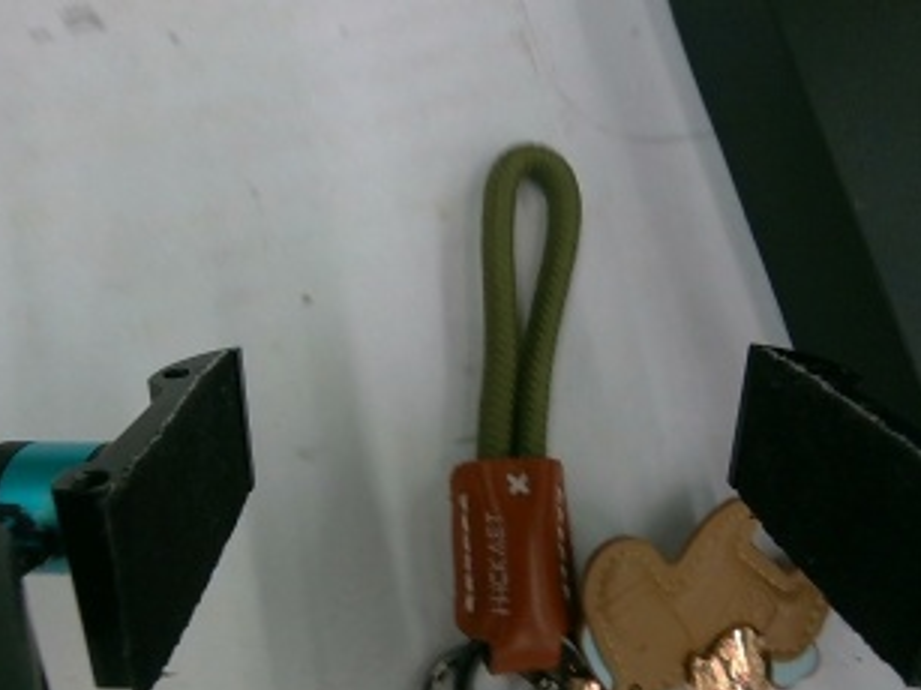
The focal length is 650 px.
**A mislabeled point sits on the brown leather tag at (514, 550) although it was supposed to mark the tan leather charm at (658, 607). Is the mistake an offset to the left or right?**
left

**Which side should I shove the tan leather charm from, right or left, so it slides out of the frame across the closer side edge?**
left

